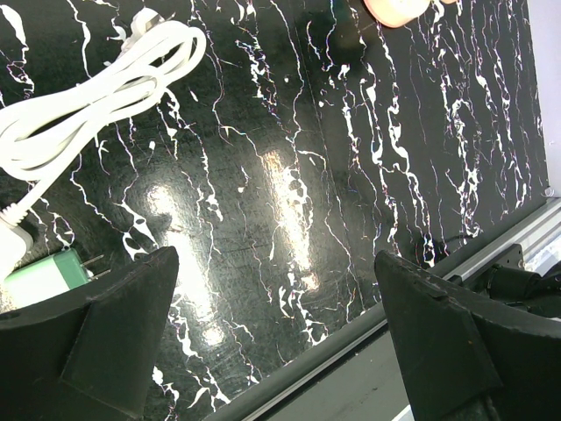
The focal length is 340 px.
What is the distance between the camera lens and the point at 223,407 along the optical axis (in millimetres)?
338

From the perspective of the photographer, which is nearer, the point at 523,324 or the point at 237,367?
the point at 523,324

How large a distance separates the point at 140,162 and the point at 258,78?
0.467 feet

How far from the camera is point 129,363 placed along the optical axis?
3.96 inches

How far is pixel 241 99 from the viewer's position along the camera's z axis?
33.2 centimetres

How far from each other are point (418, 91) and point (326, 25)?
0.164 m

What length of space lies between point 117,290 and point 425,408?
95 millimetres

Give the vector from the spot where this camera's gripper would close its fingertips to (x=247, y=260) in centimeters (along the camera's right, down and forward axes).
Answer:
(-3.2, 2.7, 19.3)

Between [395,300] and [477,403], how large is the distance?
51 millimetres

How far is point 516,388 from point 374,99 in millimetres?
403

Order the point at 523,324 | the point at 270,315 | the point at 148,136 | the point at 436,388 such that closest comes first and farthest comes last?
1. the point at 523,324
2. the point at 436,388
3. the point at 148,136
4. the point at 270,315

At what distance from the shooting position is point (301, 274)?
37.6 centimetres

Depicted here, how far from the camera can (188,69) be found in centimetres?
28.1

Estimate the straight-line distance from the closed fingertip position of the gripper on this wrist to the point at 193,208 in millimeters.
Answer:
183

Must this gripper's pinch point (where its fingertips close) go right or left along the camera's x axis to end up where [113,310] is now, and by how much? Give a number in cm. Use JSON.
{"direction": "left", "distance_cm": 4.3}

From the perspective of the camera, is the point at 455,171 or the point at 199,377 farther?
the point at 455,171

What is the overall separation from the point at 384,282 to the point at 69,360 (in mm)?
109

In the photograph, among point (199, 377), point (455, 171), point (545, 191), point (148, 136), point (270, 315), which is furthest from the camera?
point (545, 191)

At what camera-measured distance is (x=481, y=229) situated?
553 millimetres

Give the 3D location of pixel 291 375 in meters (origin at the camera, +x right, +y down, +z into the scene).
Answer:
(0.011, 0.181, 0.380)

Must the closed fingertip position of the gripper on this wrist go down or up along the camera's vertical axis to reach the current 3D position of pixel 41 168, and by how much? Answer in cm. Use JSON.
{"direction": "up", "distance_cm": 5.0}

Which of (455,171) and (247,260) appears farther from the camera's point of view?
(455,171)

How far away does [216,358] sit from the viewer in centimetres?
33.0

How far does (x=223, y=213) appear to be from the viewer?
1.074 ft

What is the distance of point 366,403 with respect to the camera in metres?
0.429

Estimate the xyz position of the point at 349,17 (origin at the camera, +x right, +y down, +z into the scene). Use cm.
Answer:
(7.9, -22.8, 39.5)

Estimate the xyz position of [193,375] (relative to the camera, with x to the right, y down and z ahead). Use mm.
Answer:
(-83, 152, 319)
